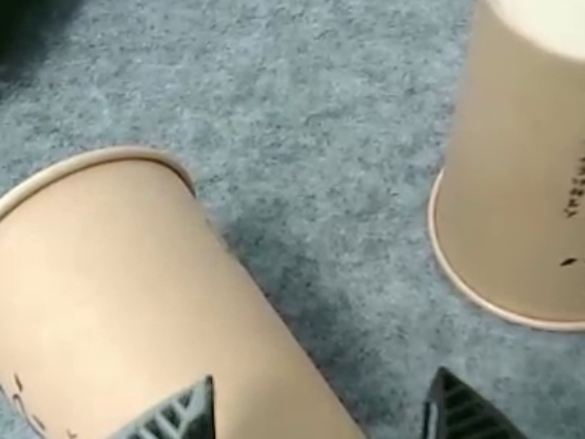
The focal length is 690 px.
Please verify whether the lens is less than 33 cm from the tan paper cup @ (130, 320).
Yes.
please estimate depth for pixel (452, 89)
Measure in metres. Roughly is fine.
~0.25 m.
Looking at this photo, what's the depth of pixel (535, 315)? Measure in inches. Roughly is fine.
~8 in.
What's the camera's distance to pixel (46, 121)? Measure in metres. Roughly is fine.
~0.28 m.
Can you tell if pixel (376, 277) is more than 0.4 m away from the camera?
No.
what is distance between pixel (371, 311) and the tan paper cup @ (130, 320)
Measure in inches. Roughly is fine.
~3 in.
